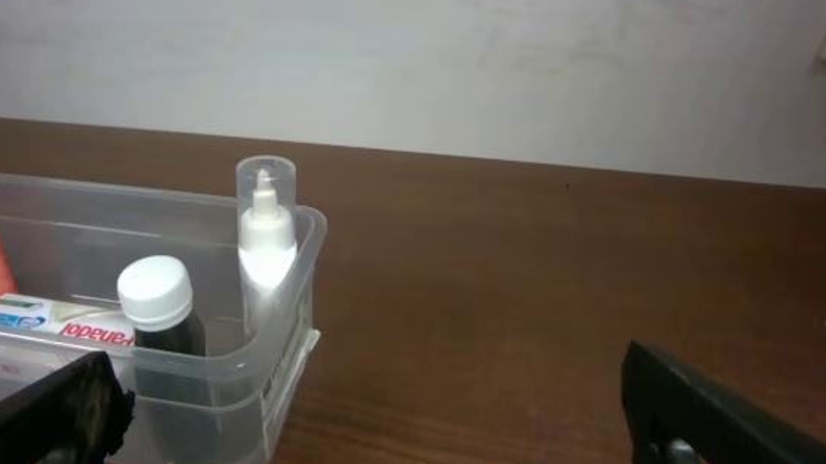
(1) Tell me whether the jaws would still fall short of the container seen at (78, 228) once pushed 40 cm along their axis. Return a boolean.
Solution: false
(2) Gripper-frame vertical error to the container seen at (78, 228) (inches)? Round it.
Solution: down: 4 in
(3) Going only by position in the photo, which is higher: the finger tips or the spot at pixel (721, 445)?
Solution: the finger tips
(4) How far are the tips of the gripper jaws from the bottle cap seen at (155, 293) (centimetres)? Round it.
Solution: 14 cm
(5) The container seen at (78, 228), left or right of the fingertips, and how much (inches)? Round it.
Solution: left: 8 in
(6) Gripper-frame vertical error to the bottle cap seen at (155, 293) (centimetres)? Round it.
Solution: down: 5 cm
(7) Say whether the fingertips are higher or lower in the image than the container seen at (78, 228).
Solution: lower
